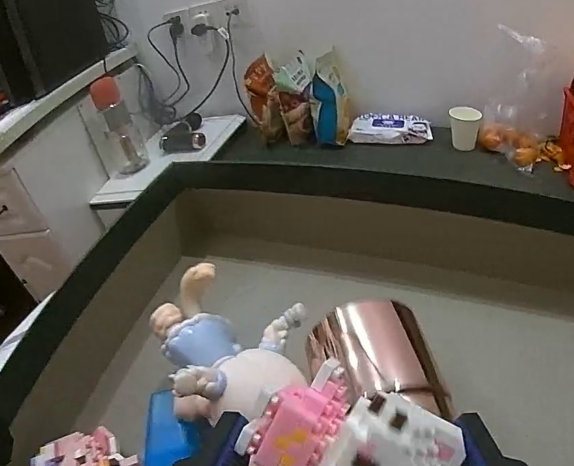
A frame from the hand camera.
<question>What is the distance between the camera and the shiny pink cylinder located at x=383, y=340?
a) 0.27 m
b) 0.57 m
c) 0.13 m
d) 0.06 m</question>
<answer>c</answer>
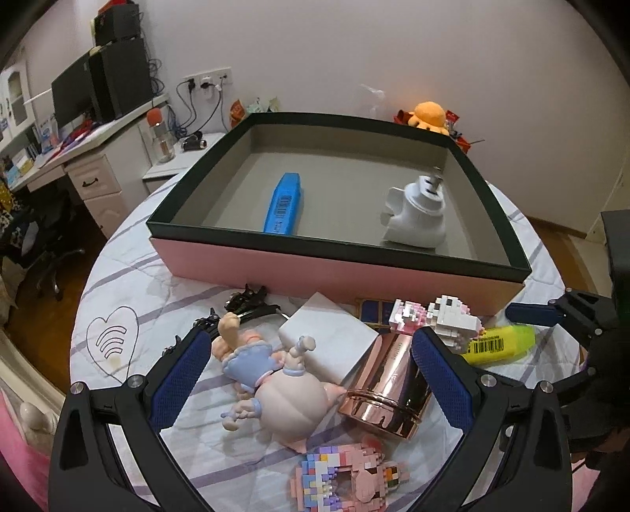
<question>What is the distance between the camera and the rose-gold jar located at x=388, y=388?
a) 0.06 m
b) 0.17 m
c) 0.10 m
d) 0.04 m</question>
<answer>c</answer>
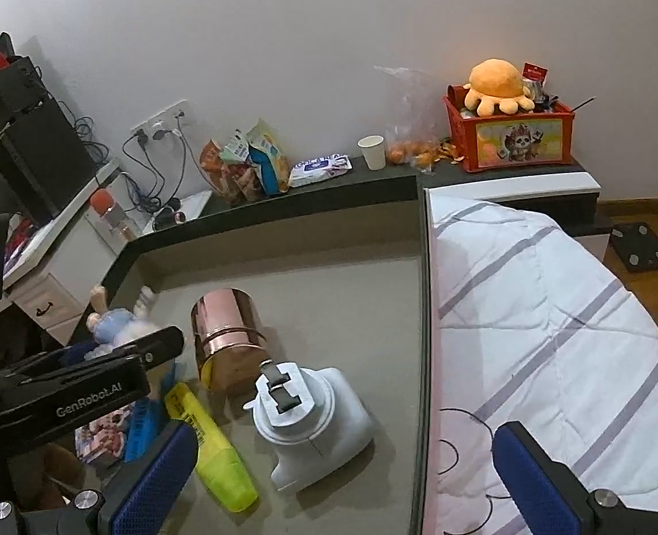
<question>What is the distance between the camera and the striped bedcover located at x=550, y=344?
a) 0.24 m
b) 0.17 m
c) 0.12 m
d) 0.34 m</question>
<answer>b</answer>
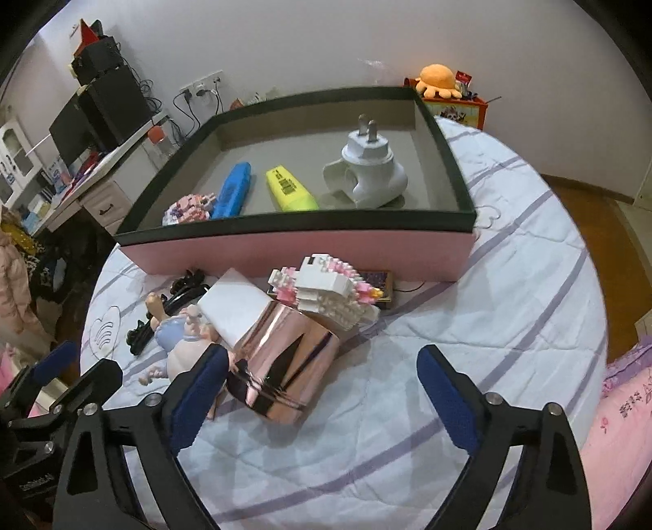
<question>What is the distance between the camera and the white plug located at x=367, y=171?
a) 0.16 m
b) 0.35 m</question>
<answer>a</answer>
